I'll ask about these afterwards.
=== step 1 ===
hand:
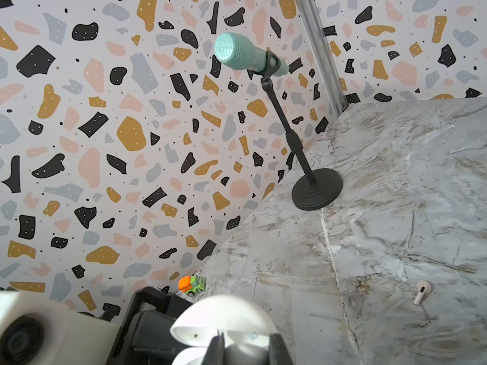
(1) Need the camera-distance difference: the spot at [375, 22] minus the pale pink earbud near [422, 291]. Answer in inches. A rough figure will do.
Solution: 12
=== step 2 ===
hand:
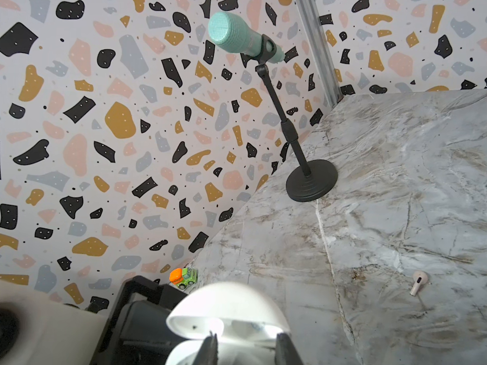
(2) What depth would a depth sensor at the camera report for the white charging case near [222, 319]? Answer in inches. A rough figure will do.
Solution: 4
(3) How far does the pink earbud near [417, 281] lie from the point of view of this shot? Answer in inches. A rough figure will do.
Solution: 13
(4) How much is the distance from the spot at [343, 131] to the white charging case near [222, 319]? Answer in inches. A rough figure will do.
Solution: 26
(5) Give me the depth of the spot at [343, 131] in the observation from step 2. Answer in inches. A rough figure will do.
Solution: 26
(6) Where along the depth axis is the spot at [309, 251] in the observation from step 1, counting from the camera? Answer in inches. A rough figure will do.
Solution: 19
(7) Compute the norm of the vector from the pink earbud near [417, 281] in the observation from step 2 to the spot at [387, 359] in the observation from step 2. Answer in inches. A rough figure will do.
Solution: 4
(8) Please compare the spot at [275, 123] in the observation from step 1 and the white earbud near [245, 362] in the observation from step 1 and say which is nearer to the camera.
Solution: white earbud near [245, 362] in the observation from step 1
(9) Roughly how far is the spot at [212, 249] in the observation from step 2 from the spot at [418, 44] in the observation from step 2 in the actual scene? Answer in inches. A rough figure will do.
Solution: 25
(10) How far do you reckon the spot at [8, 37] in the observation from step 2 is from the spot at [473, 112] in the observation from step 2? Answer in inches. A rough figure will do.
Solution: 32
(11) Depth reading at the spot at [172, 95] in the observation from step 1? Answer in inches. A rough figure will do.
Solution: 24
